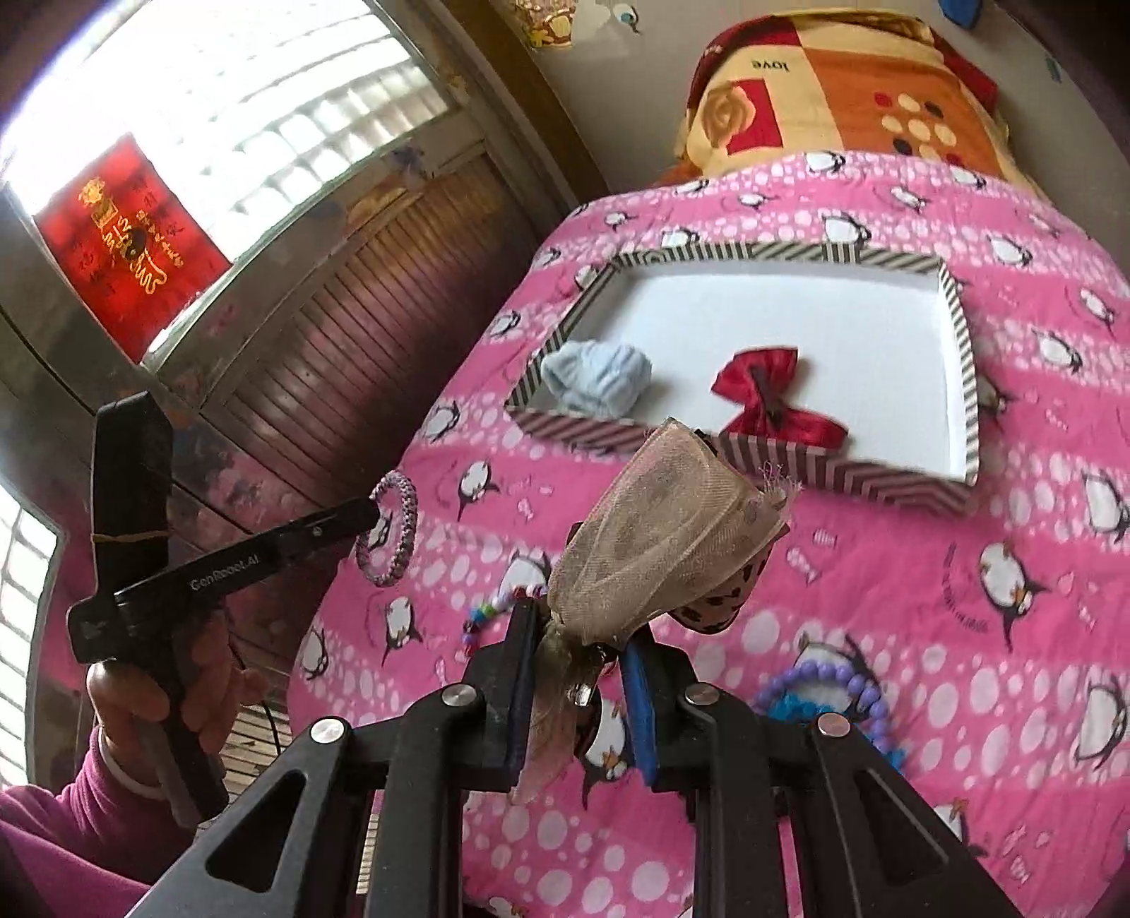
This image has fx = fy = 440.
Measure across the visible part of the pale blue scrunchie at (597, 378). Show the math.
True span ≈ 8.6 cm
Edges: (539, 373), (649, 385)
Span in pixels = sqrt((649 - 539)^2 + (385 - 373)^2) = 111 px
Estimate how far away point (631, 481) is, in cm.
10.2
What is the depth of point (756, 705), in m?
0.173
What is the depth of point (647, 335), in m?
0.359
